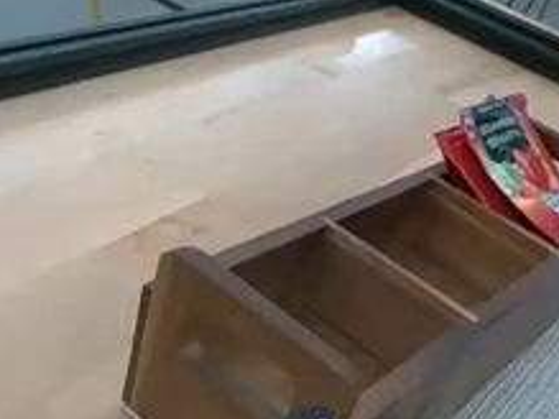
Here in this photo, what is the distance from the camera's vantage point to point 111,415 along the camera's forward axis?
27.2 cm

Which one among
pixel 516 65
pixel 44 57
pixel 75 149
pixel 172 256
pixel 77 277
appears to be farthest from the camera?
pixel 516 65

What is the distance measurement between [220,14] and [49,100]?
0.182m

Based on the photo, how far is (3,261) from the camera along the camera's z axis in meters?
0.327

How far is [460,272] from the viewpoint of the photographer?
0.355 m

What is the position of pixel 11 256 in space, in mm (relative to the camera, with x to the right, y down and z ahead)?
(-99, 19, 329)

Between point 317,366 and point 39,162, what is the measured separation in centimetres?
21.1

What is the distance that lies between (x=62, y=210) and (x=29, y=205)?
13 millimetres

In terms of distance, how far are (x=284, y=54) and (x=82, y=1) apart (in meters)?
2.424

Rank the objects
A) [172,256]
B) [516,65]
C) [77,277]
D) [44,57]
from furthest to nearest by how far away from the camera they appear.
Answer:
1. [516,65]
2. [44,57]
3. [77,277]
4. [172,256]

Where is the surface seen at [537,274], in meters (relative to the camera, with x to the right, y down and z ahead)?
(0.101, 0.025, 0.313)

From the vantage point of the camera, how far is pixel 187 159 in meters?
0.428

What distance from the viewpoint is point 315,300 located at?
308mm

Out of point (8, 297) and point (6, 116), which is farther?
point (6, 116)

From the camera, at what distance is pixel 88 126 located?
0.432 metres

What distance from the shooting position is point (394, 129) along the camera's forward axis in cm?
52.9

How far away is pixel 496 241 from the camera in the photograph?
34.5 centimetres

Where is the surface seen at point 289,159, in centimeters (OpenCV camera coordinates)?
(0.7, -2.6, 45.7)

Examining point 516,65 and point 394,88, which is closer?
point 394,88

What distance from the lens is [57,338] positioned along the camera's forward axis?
29.7cm

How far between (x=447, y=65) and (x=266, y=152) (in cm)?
27.3

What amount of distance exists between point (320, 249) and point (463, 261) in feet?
0.267

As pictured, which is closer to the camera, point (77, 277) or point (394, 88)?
point (77, 277)
